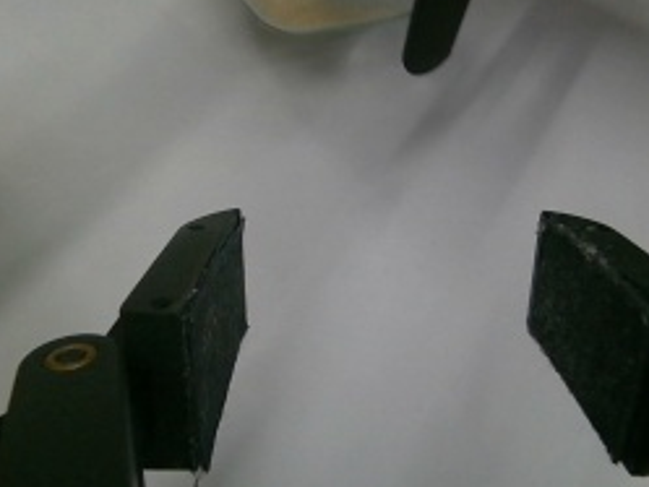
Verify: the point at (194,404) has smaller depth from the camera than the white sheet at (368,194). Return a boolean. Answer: True
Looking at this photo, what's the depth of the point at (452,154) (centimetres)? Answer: 20.9 centimetres
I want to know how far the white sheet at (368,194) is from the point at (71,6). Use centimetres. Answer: 11.8 centimetres
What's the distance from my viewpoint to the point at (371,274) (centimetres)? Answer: 18.0 centimetres
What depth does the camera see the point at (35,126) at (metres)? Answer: 0.170 metres
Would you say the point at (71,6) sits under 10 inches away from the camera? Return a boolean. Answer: True
